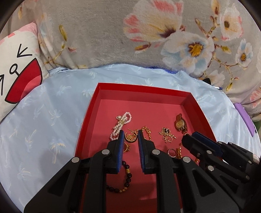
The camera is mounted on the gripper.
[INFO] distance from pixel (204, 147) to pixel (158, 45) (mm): 318
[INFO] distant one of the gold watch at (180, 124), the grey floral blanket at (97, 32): grey floral blanket
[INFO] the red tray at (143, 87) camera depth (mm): 224
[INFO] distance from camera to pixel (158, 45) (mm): 282
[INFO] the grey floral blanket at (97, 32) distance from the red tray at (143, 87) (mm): 234
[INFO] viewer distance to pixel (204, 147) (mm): 85
